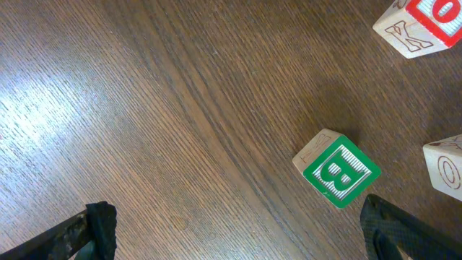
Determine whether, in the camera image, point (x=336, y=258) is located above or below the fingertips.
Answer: below
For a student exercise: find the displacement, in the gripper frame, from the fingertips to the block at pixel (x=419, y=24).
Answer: right 9.6cm; up 6.9cm; forward 5.9cm
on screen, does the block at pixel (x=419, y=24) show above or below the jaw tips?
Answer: above
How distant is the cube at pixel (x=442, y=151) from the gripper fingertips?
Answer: 13.1cm
